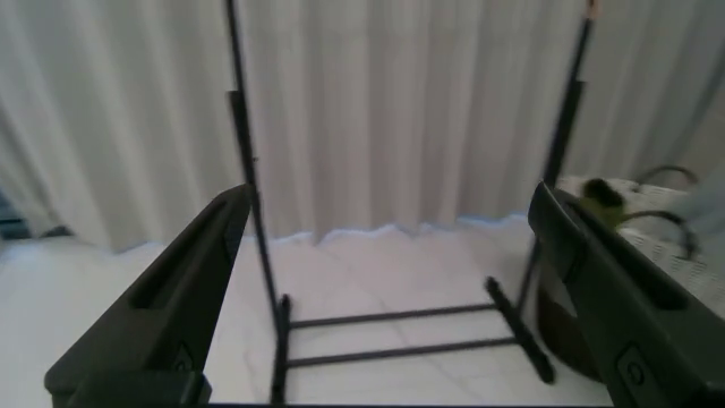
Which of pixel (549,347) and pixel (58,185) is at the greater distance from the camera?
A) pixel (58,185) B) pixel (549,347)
A) pixel (58,185)
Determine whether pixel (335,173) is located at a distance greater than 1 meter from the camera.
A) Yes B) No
A) Yes
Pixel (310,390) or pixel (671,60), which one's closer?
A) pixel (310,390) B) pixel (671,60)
A) pixel (310,390)
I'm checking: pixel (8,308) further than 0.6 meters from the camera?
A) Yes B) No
A) Yes
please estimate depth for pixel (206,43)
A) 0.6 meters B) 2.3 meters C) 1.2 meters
C) 1.2 meters
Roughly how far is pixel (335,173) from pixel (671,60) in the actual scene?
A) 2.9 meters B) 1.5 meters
B) 1.5 meters
